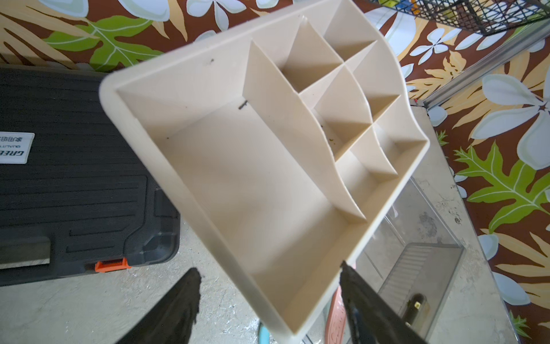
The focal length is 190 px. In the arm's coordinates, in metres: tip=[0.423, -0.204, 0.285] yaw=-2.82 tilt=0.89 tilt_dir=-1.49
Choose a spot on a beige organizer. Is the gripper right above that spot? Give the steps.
Beige organizer: pixel (238, 178)
Going straight down, the gripper lands at: (257, 271)
Offset right in the picture ≈ -0.017 m
Offset up in the picture ≈ 0.059 m
Picture right, in the arm's axes = (cos(yaw), sin(yaw)) = (cos(-2.82), sin(-2.82)) = (-0.949, -0.316)
Picture up, in the arm's axes = (-sin(yaw), cos(yaw)) = (0.316, -0.949)
Move = offset right × picture right + offset up × picture up = -0.017 × (-0.949, -0.316) + 0.059 × (0.316, -0.949) = (0.035, -0.051) m
New position = tip + move = (0.423, -0.204) + (0.035, -0.051) = (0.458, -0.255) m
Distance to move = √(0.035² + (-0.051)²) = 0.062 m
Lined up (within 0.02 m)? 0.062 ≥ 0.02, so no
